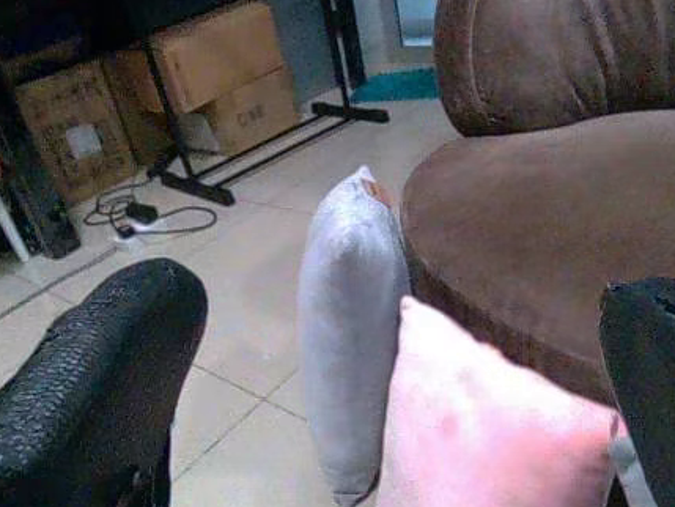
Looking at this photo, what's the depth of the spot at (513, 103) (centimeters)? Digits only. 88.0
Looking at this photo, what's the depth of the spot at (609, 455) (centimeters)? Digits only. 48.0
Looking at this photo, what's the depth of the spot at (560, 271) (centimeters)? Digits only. 58.1
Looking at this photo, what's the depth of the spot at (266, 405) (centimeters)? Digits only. 108.5
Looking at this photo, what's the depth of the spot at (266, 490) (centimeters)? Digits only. 93.0
